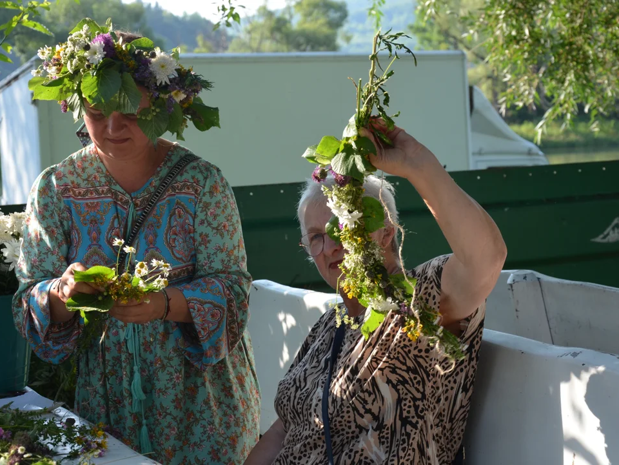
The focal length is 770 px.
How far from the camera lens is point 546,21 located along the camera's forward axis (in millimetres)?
7385

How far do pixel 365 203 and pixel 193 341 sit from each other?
34.9 inches

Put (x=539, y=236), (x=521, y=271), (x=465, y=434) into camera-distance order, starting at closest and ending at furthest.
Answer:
1. (x=465, y=434)
2. (x=521, y=271)
3. (x=539, y=236)

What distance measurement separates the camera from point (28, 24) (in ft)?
11.9

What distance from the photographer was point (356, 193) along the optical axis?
1.78m

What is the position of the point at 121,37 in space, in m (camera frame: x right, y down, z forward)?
(-0.60, -0.62, 2.46)

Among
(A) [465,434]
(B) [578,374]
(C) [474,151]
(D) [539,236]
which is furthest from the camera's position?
(C) [474,151]

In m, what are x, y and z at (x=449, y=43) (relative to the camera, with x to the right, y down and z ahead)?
(13.10, -17.62, 72.09)

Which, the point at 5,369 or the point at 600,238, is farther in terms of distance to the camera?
the point at 600,238

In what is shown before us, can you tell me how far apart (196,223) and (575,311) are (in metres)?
1.95

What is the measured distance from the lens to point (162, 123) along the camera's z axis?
7.72 ft

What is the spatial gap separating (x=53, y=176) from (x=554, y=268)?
5358mm

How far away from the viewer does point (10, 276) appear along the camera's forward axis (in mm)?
2594

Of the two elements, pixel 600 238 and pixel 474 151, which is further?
pixel 474 151

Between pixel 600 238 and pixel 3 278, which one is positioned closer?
pixel 3 278

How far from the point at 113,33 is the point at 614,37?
19.3 ft

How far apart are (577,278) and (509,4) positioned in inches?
101

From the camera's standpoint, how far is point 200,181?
2.47 m

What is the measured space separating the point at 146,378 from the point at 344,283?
3.01 ft

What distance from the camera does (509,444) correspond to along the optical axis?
7.14 feet

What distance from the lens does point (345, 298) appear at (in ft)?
7.82

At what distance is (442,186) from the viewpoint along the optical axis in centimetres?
176

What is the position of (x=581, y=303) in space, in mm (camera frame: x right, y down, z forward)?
(1227, 318, 3483)
